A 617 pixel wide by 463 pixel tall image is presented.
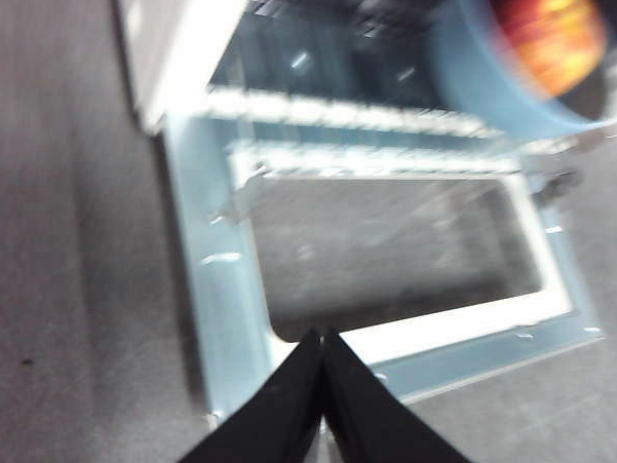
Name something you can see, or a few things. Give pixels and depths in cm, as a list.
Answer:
- bowl [478,82]: 26.5 cm
- door [218,278]: 21.9 cm

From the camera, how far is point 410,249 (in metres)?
0.338

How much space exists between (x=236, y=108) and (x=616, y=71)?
0.249 m

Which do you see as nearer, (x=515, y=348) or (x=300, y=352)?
(x=300, y=352)

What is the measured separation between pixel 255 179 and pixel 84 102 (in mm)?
108

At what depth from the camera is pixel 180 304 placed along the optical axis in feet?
0.816

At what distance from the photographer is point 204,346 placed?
20.5 cm

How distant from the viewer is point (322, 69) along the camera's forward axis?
0.332 metres

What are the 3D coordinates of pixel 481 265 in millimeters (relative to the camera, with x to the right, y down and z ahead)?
(139, 27, 370)

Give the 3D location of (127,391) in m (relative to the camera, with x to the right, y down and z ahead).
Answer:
(-0.085, 0.075, 0.224)

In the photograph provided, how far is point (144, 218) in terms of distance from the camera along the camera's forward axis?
0.254 meters

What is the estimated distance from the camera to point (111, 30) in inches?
11.11

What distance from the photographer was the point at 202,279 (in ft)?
0.708

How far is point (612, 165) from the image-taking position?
1.743ft

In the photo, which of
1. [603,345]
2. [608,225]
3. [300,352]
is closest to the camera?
[300,352]

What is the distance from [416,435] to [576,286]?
33.5 centimetres

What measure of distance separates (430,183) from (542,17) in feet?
0.486
